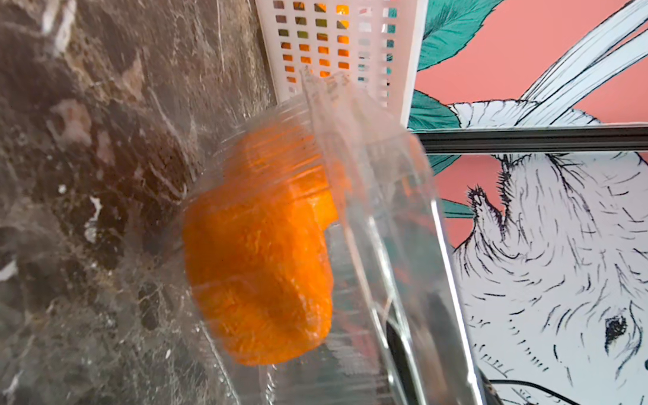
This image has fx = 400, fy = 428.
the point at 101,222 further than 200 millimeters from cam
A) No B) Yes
A)
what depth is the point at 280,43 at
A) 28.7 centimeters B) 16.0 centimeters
A)
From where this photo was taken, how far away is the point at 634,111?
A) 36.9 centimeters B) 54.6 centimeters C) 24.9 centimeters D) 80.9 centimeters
D)
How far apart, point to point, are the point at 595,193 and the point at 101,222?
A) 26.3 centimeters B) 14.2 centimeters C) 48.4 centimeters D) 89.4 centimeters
D)
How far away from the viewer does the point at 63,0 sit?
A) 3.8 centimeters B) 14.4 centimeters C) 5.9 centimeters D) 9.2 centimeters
D)
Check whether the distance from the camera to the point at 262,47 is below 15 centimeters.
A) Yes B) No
B)
